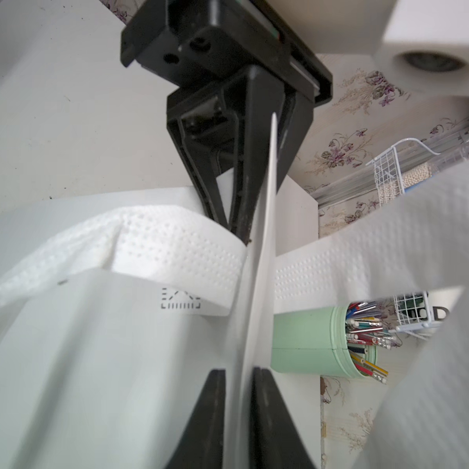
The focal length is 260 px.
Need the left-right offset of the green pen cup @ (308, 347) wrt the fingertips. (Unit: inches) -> right by 4.3 inches
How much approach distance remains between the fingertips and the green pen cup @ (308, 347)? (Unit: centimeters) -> 22.4 centimeters
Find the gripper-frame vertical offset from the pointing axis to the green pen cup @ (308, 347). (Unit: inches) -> down by 9.3 inches
